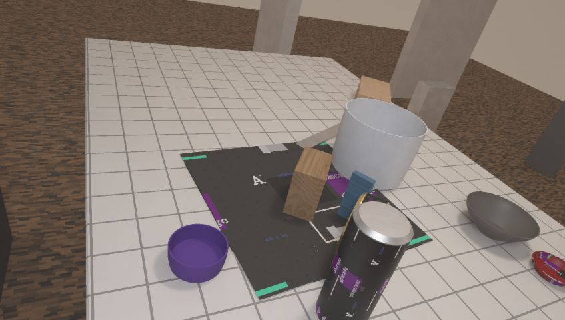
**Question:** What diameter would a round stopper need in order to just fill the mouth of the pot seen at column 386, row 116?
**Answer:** 0.132 metres.

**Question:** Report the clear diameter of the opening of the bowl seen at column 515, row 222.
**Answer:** 0.102 metres.

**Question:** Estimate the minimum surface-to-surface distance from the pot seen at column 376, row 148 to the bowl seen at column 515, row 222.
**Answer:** 0.095 metres.

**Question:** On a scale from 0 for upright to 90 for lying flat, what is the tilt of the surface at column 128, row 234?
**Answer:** 90°.

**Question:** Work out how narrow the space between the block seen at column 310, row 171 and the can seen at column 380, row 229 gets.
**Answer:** 0.111 metres.

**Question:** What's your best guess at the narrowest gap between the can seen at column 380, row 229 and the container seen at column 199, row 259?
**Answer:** 0.104 metres.

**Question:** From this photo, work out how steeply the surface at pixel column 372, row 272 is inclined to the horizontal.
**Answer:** 90°.

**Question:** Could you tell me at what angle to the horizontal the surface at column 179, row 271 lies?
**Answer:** 84°.

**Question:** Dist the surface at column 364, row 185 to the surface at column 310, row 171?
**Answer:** 0.073 metres.

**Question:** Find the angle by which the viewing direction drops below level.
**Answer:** 31°.

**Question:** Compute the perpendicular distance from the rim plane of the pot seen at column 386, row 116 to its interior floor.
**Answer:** 0.097 metres.

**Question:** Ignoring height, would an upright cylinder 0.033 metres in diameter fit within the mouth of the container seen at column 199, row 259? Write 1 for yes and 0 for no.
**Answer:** 1

